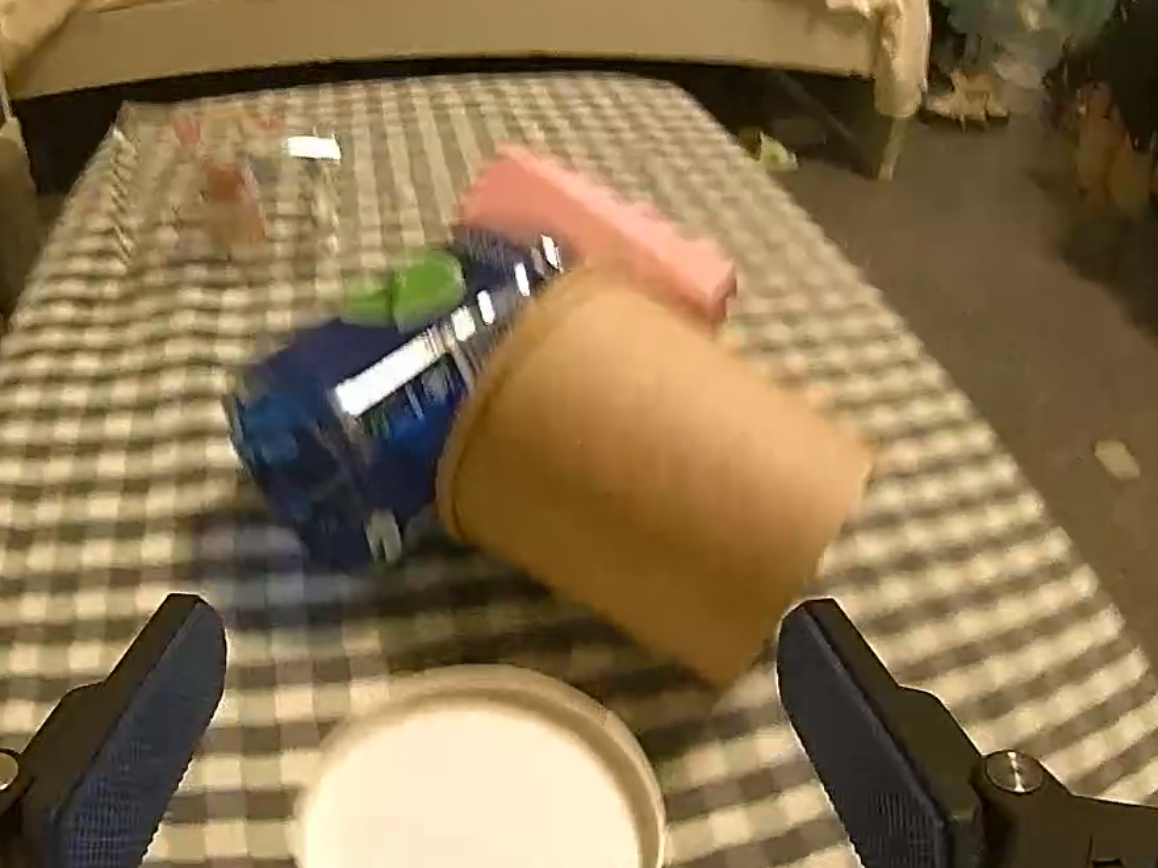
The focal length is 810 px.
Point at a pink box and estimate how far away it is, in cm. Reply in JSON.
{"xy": [597, 232], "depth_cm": 27.7}
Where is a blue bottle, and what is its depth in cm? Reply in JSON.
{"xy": [373, 429], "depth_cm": 19.7}
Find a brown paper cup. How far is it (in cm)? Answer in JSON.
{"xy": [656, 482], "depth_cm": 17.7}
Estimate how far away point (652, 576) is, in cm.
17.9
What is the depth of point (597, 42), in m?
1.385
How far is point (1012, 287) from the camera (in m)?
1.360
